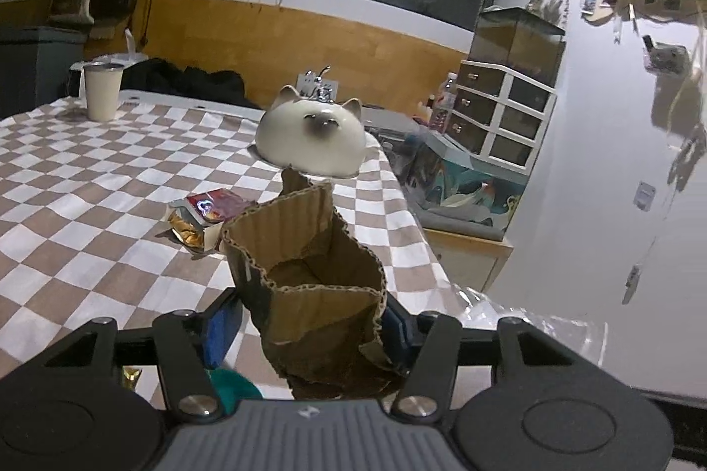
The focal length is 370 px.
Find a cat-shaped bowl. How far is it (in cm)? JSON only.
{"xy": [311, 139], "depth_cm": 55.0}
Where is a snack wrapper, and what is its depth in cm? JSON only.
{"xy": [204, 218], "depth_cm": 32.2}
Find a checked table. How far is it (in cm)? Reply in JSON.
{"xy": [35, 196], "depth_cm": 33.2}
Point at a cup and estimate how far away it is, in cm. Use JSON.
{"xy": [102, 91], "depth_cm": 59.2}
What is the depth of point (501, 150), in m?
1.031
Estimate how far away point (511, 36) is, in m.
0.907
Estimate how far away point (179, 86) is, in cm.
122.3
